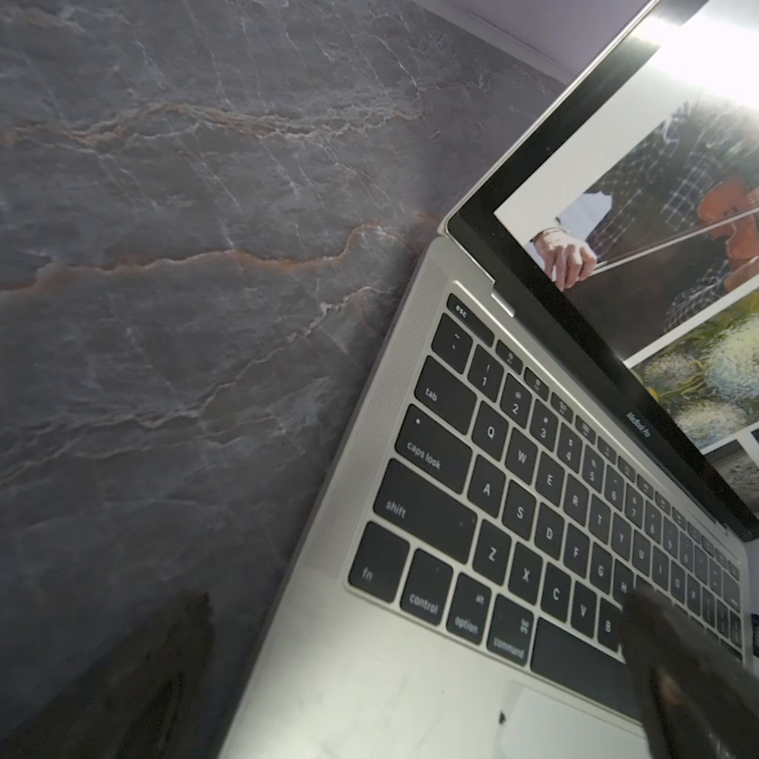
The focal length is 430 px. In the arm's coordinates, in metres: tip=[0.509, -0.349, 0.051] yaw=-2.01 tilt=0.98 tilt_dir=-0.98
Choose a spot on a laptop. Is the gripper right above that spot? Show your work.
Laptop: at (553, 470)
Spot straight below the gripper: (344, 599)
Error right in the image ~ 0.098 m
Error up in the image ~ 0.038 m
Image right, in the arm's axes = (cos(yaw), sin(yaw)) = (cos(-2.01), sin(-2.01)) = (-0.425, -0.905)
Image up, in the arm's axes = (-sin(yaw), cos(yaw)) = (0.905, -0.425)
Move = error right * image right + error up * image up = 0.098 * (-0.425, -0.905) + 0.038 * (0.905, -0.425) = (-0.007, -0.105) m
Target = tip + move = (0.509, -0.349) + (-0.007, -0.105) = (0.502, -0.454) m
Distance to move = sqrt((-0.007)**2 + (-0.105)**2) = 0.105 m
Lined up (within 0.02 m)? 0.105 >= 0.02, so no
